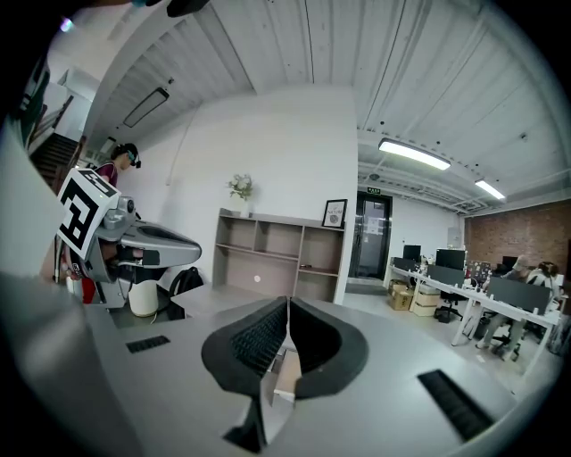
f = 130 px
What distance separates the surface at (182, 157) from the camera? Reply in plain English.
That's 4 ft.

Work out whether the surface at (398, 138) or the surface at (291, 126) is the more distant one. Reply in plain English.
The surface at (398, 138).

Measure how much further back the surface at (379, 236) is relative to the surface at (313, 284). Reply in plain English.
That's about 8 ft.

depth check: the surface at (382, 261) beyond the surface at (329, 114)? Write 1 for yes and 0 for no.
1

